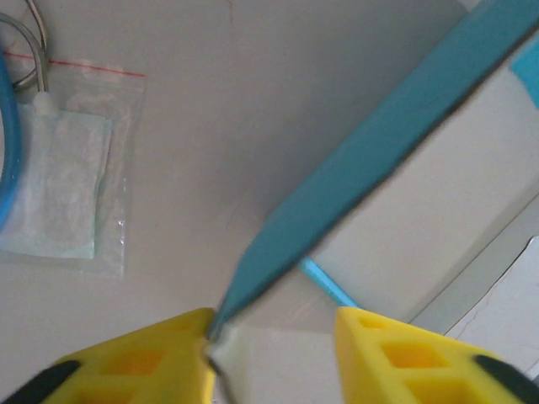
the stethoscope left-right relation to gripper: Left
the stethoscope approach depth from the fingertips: 10.4 cm
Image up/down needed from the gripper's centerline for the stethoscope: Up
